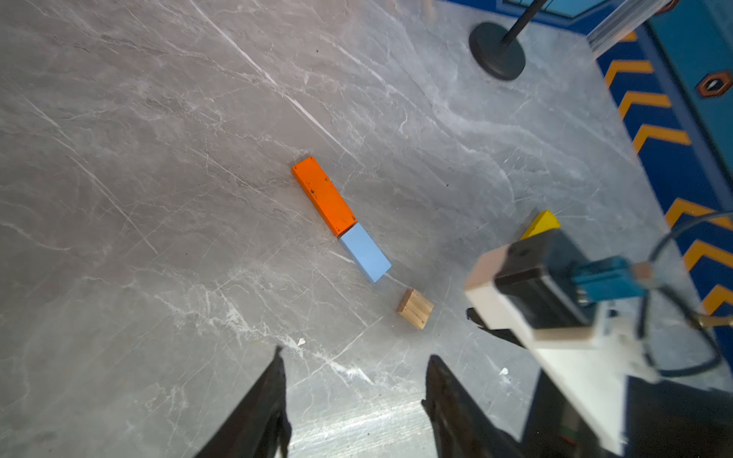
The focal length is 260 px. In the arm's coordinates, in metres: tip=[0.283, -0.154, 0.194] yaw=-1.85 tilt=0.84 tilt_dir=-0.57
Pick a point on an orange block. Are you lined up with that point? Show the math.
Orange block: at (323, 196)
Going straight down, the gripper lands at: (305, 337)
Error right in the picture: about 0.010 m
Error up in the picture: about 0.138 m
Picture right, in the arm's axes = (cos(yaw), sin(yaw)) = (cos(-1.85), sin(-1.85)) = (-0.276, -0.961)
Picture up, in the arm's axes = (-sin(yaw), cos(yaw)) = (0.961, -0.276)
Move = error right * picture right + error up * picture up = 0.010 * (-0.276, -0.961) + 0.138 * (0.961, -0.276) = (0.130, -0.048) m
Goal = tip + move = (0.283, -0.154) + (0.130, -0.048) = (0.413, -0.202) m
Length of the move = sqrt(0.130^2 + (-0.048)^2) = 0.139 m
Lined up (within 0.02 m)? 0.139 >= 0.02, so no
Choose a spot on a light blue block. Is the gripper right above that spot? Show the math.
Light blue block: at (364, 252)
Going straight down, the gripper lands at: (305, 337)
Error right in the picture: about 0.058 m
Error up in the picture: about 0.081 m
Picture right, in the arm's axes = (cos(yaw), sin(yaw)) = (cos(-1.85), sin(-1.85)) = (-0.276, -0.961)
Picture up, in the arm's axes = (-sin(yaw), cos(yaw)) = (0.961, -0.276)
Move = error right * picture right + error up * picture up = 0.058 * (-0.276, -0.961) + 0.081 * (0.961, -0.276) = (0.062, -0.078) m
Goal = tip + move = (0.283, -0.154) + (0.062, -0.078) = (0.345, -0.232) m
Length of the move = sqrt(0.062^2 + (-0.078)^2) = 0.100 m
Lined up (within 0.02 m)? 0.100 >= 0.02, so no
